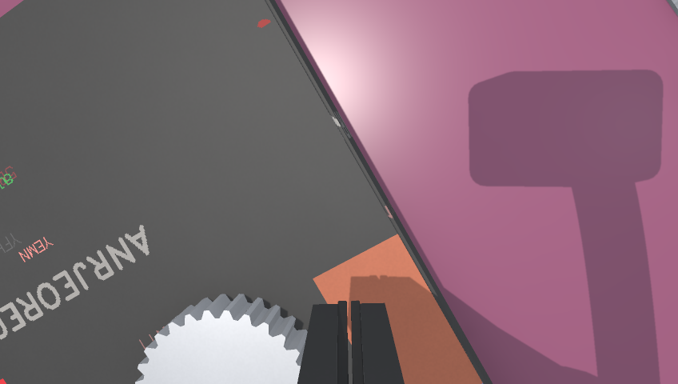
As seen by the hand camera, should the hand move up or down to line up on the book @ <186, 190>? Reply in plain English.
The gripper should go up.
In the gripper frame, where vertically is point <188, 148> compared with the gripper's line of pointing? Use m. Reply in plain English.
You need 0.030m up.
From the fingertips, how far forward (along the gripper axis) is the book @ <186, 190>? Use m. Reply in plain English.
That'd be 0.038m.
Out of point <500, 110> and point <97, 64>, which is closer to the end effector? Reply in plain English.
Looks like point <500, 110>.
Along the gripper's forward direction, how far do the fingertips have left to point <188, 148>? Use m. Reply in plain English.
Around 0.042m to go.
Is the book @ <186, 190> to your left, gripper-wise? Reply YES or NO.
YES.
